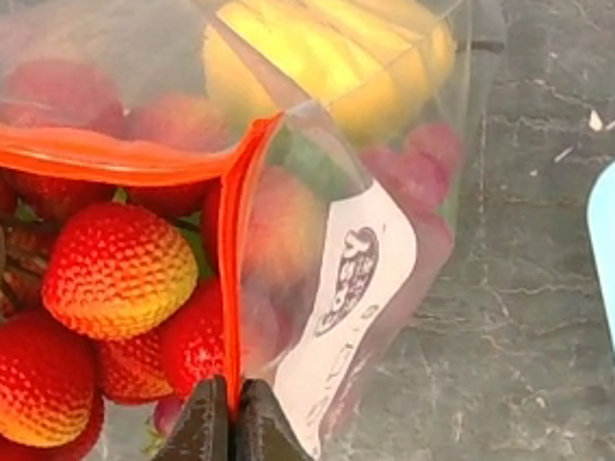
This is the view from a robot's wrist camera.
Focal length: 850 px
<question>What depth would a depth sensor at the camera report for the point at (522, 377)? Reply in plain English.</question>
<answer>Approximately 34.2 centimetres.</answer>
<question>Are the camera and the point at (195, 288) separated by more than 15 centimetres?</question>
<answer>yes</answer>
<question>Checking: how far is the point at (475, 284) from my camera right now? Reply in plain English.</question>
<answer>About 34.9 centimetres from the camera.</answer>
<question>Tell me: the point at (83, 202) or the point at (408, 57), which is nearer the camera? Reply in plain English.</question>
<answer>That's the point at (83, 202).</answer>
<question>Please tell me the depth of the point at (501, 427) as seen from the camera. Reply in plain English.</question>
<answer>It's 34.1 centimetres away.</answer>
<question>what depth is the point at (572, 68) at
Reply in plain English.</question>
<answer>The camera is 34.8 centimetres from the point at (572, 68).</answer>
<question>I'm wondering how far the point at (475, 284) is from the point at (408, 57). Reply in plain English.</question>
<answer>My estimate is 9.5 centimetres.</answer>
